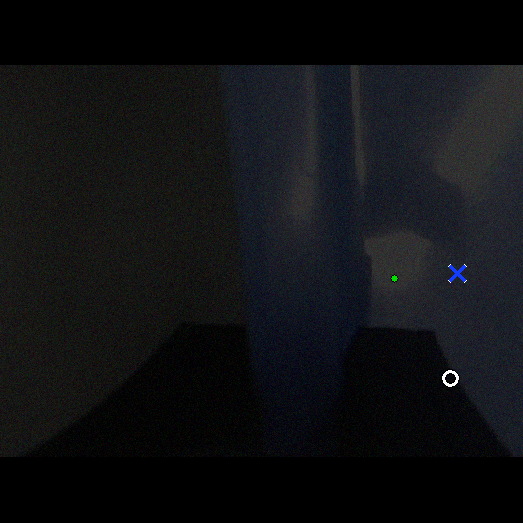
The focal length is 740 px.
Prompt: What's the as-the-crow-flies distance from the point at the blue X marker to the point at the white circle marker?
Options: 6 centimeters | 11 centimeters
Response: 6 centimeters

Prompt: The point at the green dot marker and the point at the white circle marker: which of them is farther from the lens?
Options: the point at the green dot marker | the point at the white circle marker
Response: the point at the green dot marker

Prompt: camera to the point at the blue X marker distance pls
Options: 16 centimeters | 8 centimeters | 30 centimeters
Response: 16 centimeters

